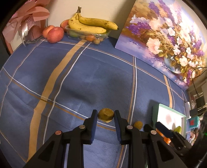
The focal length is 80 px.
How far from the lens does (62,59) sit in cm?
20.9

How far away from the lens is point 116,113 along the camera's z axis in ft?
0.334

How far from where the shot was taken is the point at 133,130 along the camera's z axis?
0.067 meters

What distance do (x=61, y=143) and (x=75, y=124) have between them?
0.107 meters

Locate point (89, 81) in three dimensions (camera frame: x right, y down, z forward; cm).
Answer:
(-4.0, -2.4, 20.3)

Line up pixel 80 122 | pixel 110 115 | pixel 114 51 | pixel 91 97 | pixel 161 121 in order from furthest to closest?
pixel 114 51, pixel 161 121, pixel 91 97, pixel 80 122, pixel 110 115

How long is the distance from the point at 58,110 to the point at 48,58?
0.176m

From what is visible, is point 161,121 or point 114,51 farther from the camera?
point 114,51

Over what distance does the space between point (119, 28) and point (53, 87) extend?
375 millimetres

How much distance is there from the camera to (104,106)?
0.616 feet

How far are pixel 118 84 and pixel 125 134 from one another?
0.167 metres

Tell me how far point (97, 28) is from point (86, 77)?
201 mm

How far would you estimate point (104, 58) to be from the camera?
0.830ft

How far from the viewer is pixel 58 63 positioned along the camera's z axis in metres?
0.200

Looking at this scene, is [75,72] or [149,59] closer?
[75,72]

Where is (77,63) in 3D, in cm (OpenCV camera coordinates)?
(-7.9, -8.3, 21.7)

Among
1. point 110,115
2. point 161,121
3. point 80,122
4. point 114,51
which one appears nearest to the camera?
point 110,115

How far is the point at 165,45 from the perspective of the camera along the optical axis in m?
0.221

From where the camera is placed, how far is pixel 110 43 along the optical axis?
12.19 inches

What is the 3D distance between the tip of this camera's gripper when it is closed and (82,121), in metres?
0.066

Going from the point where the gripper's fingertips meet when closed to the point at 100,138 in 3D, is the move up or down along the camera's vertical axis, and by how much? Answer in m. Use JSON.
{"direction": "down", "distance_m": 0.072}

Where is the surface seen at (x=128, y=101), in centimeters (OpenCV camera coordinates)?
(6.4, 3.1, 21.0)

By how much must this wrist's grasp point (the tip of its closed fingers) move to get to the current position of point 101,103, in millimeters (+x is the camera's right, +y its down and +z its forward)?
(-7, -4, 59)

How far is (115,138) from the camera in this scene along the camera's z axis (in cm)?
16.3

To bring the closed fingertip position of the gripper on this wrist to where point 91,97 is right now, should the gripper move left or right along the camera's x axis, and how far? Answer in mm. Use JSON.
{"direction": "left", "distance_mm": 32}

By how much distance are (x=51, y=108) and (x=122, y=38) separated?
1.095 ft

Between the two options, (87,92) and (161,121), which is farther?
(161,121)
